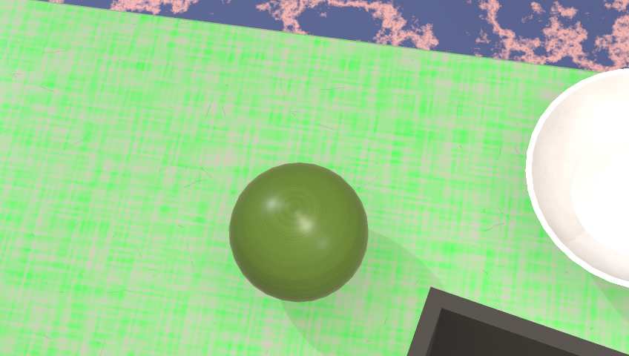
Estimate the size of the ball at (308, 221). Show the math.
Physical size ≈ 7.0 cm
Edges: (249, 281), (347, 183)
Size in the image = √((347 − 249)² + (281 − 183)²) = 139 px
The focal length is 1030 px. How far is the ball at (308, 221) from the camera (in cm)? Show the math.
Depth = focal length × physical size ÷ size in the image = 1030 × 7.0 ÷ 139 = 51.9 cm
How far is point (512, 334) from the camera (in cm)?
38.1
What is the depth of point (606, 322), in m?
0.55
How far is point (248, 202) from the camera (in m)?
0.52
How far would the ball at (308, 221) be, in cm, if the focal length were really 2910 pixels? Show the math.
Depth = focal length × physical size ÷ size in the image = 2910 × 7.0 ÷ 139 = 146.5 cm
